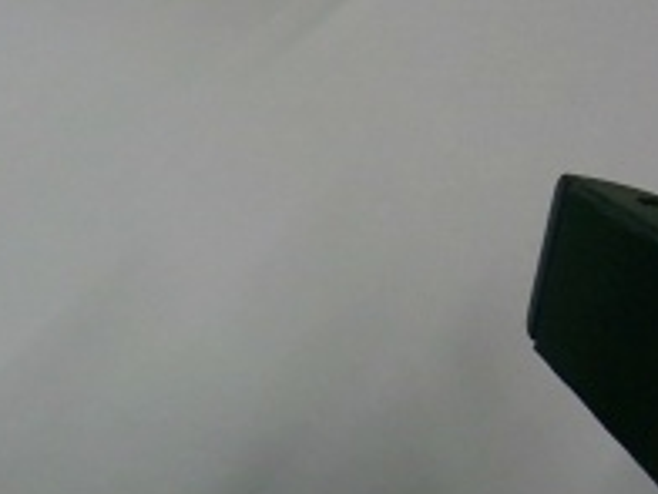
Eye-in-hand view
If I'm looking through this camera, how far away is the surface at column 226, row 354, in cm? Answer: The depth is 14.5 cm.
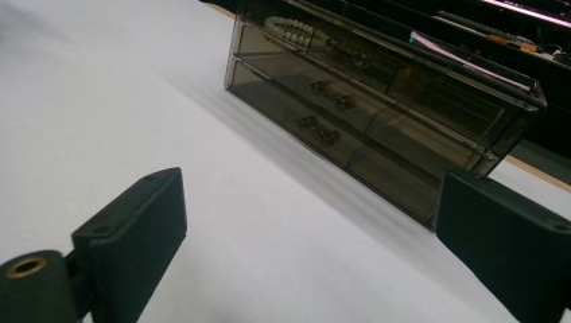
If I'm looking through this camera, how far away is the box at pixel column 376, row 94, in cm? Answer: The depth is 20.9 cm.
